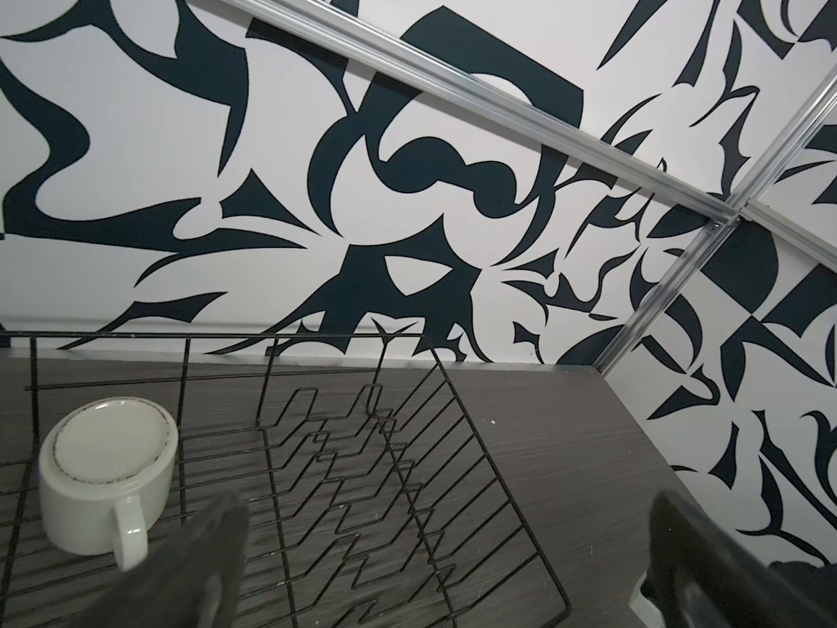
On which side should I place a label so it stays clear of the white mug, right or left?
right
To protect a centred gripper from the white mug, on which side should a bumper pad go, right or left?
left
